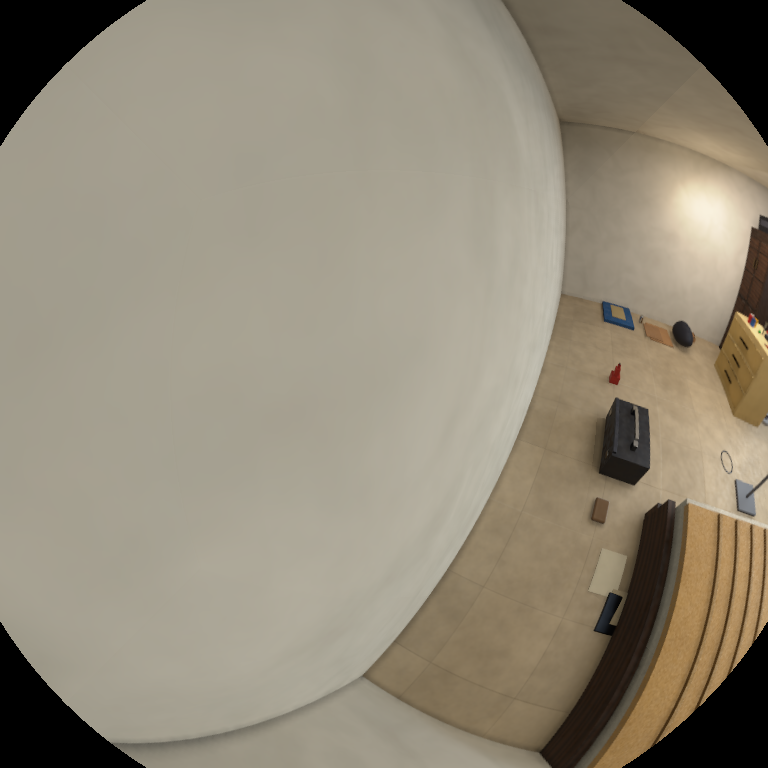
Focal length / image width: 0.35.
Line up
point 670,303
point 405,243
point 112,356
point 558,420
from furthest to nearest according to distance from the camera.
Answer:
point 670,303
point 558,420
point 405,243
point 112,356

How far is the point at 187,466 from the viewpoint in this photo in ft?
0.394

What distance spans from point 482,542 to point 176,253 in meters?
1.809

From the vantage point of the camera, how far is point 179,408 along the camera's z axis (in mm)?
111

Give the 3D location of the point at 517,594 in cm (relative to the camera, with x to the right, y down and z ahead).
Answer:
(76.0, 119.9, 109.0)

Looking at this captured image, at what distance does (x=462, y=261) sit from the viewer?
1.045ft

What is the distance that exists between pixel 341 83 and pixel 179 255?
16.7 centimetres

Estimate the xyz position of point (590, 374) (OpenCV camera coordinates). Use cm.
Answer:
(208.1, -9.6, 219.3)

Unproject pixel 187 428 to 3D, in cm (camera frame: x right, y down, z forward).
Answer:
(-10.4, 2.4, 11.7)

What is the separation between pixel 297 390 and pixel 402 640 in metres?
1.664

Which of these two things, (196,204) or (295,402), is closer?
(196,204)

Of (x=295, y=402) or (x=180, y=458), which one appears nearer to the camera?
(x=180, y=458)

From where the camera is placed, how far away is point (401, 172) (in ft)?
0.605

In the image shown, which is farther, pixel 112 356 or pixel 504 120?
pixel 504 120

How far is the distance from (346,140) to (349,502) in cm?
31.9

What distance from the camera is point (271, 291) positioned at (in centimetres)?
13.8

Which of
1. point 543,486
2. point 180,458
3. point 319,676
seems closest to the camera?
point 180,458

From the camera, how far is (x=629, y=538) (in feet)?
3.445

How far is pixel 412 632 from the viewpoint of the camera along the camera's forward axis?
1.060 metres

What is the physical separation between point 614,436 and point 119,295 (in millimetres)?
2210

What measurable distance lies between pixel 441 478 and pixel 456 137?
1.843ft

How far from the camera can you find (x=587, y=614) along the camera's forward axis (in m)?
0.830

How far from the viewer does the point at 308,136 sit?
11.3cm
